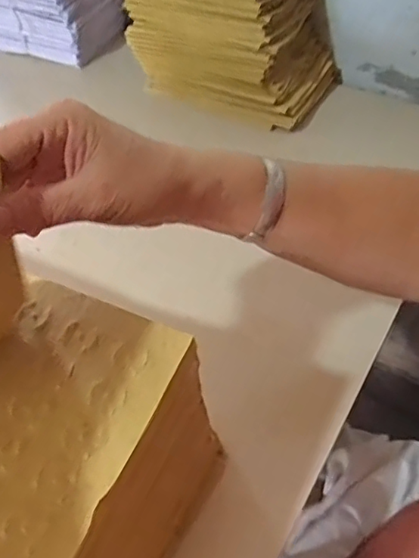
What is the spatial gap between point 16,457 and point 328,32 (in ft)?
2.084

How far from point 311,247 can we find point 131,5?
0.469m

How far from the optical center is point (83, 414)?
30.1 cm

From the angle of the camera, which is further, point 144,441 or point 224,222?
point 224,222

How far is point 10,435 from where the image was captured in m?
0.296

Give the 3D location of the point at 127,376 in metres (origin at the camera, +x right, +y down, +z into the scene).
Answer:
(-0.045, 0.053, 0.310)

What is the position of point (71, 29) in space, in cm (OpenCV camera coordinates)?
(-19.3, -34.7, 76.3)

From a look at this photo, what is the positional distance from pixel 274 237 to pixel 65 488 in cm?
18.9

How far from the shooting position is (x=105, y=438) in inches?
11.57

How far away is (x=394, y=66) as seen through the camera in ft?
2.333

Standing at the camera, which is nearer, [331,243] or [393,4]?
[331,243]

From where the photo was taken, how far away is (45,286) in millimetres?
350

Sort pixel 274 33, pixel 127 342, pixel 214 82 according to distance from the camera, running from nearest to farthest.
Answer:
1. pixel 127 342
2. pixel 274 33
3. pixel 214 82

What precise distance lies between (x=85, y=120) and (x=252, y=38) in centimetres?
39.8

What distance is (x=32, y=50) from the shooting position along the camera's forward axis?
0.813 meters

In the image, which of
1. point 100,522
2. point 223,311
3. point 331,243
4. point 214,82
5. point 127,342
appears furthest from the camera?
point 214,82

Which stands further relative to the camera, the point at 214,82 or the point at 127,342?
the point at 214,82

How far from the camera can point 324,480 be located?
0.559m

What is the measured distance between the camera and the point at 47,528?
0.270 metres

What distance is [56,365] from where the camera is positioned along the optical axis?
0.318 metres

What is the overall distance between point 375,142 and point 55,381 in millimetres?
598

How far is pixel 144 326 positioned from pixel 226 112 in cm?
46.5

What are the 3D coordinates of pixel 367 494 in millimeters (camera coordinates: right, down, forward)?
(148, 200, 534)
